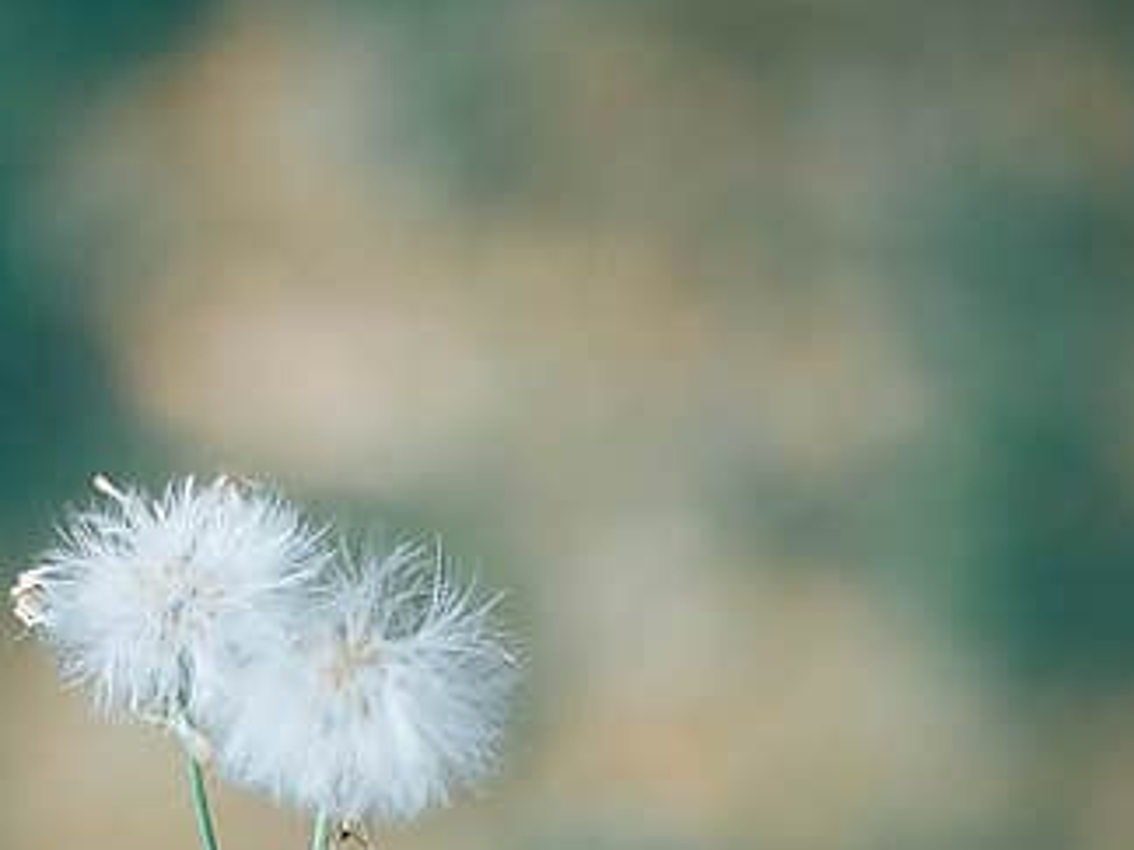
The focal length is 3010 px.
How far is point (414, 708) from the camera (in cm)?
16.7
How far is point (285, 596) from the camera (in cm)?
17.1
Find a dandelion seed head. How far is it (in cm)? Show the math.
Position in the image: (372, 694)
Edges: (239, 781), (495, 606)
Size in the image = √((495 - 239)² + (781 - 606)²) = 310 px
Real size ≈ 1.7 cm
Depth = focal length · real size / size in the image = 3010 · 1.7 / 310 = 16.5 cm
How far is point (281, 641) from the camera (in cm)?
16.9
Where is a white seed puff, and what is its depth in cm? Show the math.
Position in the image: (173, 596)
Edges: (47, 638), (323, 540)
Size in the image = √((323 - 47)² + (638 - 540)²) = 293 px
Real size ≈ 1.7 cm
Depth = focal length · real size / size in the image = 3010 · 1.7 / 293 = 17.5 cm
